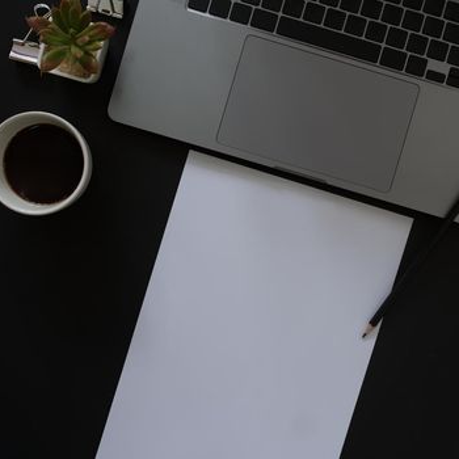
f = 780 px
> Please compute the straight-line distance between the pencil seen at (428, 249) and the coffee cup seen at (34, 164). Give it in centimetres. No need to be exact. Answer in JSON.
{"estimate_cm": 35}
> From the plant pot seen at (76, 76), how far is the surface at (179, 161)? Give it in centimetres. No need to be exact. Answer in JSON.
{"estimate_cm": 12}
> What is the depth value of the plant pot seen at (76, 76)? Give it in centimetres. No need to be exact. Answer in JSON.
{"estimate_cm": 69}
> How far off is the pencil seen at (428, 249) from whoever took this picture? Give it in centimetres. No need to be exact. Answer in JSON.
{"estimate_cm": 70}
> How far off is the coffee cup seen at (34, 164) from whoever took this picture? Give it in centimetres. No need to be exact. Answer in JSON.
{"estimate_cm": 67}
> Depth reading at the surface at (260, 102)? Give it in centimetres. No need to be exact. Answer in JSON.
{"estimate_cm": 69}
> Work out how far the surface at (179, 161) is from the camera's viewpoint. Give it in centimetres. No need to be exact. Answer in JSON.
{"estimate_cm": 71}
